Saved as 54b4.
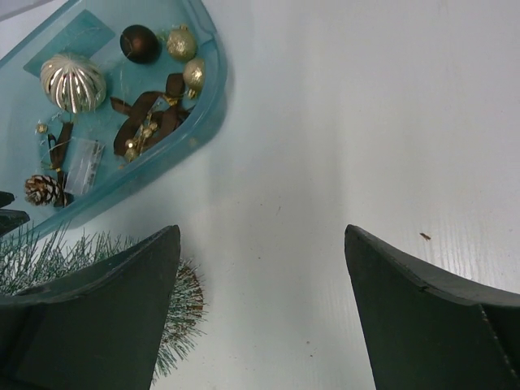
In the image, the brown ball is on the left.
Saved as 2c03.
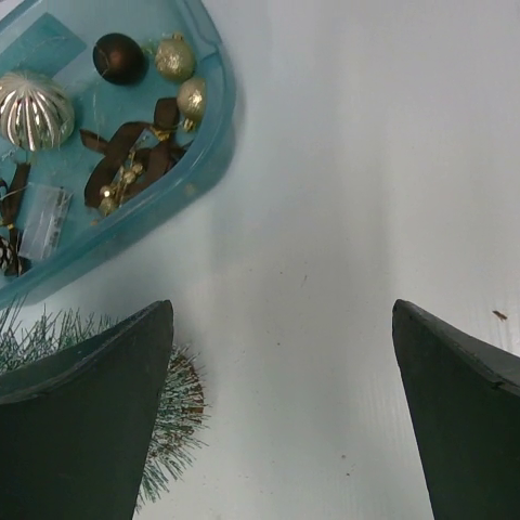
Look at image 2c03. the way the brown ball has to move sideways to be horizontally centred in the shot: right.
